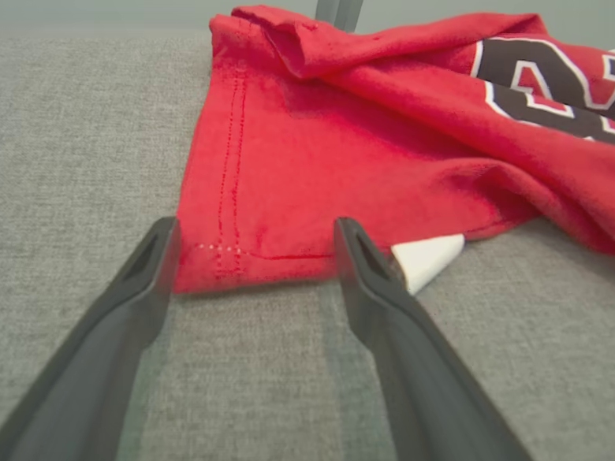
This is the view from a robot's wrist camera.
pixel (461, 390) depth from viewpoint (millimeters):
68
pixel (174, 399) → the small white tag at (426, 260) length (millimeters):
73
shallower of the small white tag at (426, 260) and pixel (519, 79):
small white tag at (426, 260)
depth margin pixel (604, 160) over pixel (174, 399) (millimeters):
54
pixel (308, 381) distance from viewpoint (millimeters):
96
point-to-point distance pixel (48, 328)–pixel (308, 381) (millimeters):
65
